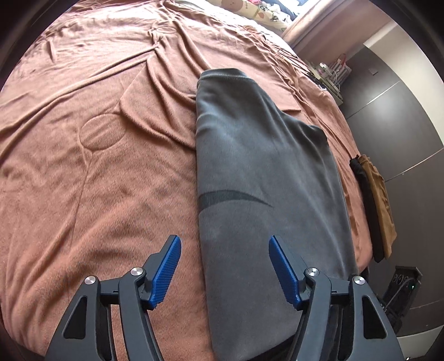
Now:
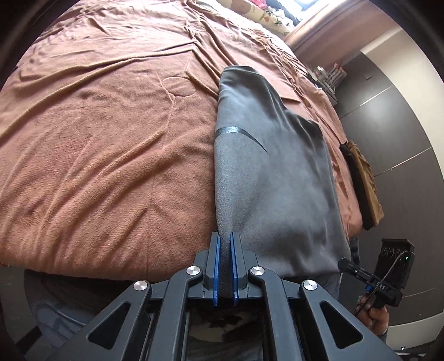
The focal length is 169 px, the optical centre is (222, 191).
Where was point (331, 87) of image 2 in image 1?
[336, 85]
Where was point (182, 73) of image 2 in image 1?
[113, 105]
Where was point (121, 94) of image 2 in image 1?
[33, 166]
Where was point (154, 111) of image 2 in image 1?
[63, 189]
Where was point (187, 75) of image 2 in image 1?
[118, 108]
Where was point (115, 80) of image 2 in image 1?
[31, 143]
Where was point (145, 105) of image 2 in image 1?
[53, 180]
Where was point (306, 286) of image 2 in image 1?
on the gripper
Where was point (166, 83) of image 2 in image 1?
[85, 131]
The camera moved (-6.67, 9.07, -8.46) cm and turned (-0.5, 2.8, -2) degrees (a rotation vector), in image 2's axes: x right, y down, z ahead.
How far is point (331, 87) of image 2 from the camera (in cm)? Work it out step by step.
In image 1: (336, 85)
Lens distortion: too large to triangulate
Estimated depth ≈ 125.5 cm
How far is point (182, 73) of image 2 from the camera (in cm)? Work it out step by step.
In image 1: (113, 105)
Lens distortion: too large to triangulate
Estimated depth ≈ 23.4 cm
